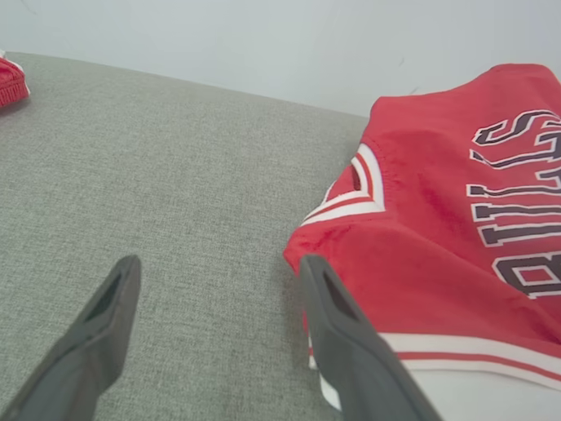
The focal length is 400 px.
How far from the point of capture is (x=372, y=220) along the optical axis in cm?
22.1

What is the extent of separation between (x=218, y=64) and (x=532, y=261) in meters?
0.510

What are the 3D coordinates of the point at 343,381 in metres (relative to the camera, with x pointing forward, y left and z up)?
(0.077, -0.013, -0.034)

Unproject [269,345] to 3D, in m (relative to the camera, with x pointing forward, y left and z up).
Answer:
(0.180, 0.005, -0.063)

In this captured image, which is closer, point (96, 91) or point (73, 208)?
point (73, 208)

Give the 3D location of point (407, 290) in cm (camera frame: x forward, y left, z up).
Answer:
(20.4, -6.3, -4.0)

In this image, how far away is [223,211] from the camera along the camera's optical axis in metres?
0.243

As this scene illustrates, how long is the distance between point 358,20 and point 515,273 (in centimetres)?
47.1

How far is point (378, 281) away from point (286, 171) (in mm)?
122

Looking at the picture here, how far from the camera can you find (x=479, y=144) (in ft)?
1.004

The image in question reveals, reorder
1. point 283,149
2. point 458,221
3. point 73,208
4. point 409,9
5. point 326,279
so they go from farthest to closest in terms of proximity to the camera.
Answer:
point 409,9, point 283,149, point 458,221, point 73,208, point 326,279

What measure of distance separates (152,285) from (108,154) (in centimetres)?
12.1

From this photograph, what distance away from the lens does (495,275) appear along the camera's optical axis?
0.234 m

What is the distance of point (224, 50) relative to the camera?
605 millimetres

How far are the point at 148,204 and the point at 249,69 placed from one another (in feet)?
1.446

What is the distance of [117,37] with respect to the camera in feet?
1.918

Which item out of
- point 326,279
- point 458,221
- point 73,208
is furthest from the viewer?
point 458,221

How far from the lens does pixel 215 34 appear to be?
0.594 metres

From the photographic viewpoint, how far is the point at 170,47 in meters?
0.597

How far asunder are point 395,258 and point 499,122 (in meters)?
0.170

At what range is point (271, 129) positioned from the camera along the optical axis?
0.358m

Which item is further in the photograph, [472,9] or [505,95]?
[472,9]
